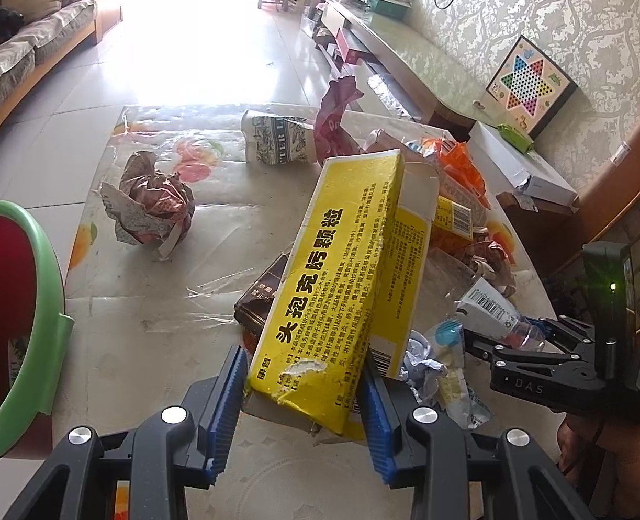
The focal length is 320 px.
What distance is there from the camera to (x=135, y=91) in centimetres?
112.7

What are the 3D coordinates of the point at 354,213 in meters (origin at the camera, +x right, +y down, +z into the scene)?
(0.013, -0.018, 0.121)

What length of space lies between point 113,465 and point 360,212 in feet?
0.377

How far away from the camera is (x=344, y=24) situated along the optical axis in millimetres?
1323

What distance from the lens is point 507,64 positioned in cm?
86.6

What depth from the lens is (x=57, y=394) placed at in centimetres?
15.7

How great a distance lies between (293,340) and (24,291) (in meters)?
0.239

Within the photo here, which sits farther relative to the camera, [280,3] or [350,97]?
[280,3]

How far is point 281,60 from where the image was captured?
1596 millimetres

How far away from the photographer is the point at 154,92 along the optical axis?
1.145m

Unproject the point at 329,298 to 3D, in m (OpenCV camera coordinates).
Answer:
(0.003, 0.013, 0.109)

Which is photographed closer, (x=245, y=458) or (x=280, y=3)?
(x=245, y=458)

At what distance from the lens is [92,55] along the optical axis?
1.310m

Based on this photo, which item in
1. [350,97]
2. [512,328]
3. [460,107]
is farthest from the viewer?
[460,107]

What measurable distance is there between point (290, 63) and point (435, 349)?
6.027 feet

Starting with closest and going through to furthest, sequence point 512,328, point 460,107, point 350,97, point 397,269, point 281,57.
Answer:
point 397,269 → point 512,328 → point 350,97 → point 460,107 → point 281,57

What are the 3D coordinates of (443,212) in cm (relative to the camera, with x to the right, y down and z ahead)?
(11.3, -4.4, 27.8)

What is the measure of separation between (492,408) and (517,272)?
0.190 metres

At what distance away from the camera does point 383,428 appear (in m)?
0.072

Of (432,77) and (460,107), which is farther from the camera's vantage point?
(432,77)

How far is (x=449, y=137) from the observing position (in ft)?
1.686

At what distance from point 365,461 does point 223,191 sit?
10.63 inches

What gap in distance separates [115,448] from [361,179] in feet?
0.418
